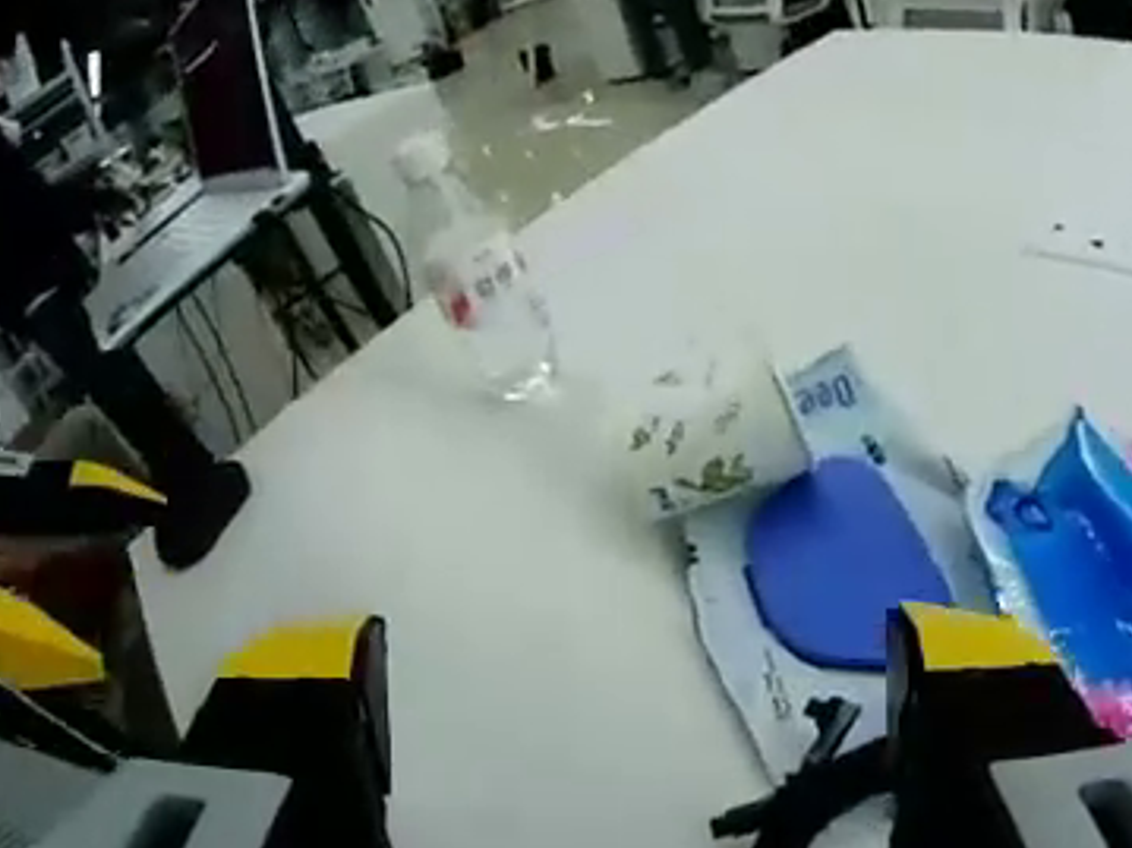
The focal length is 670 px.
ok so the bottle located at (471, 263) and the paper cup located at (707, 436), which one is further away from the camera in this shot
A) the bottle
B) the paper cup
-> A
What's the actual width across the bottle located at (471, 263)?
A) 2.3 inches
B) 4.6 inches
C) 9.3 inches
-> A
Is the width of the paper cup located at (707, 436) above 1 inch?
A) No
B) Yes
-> B
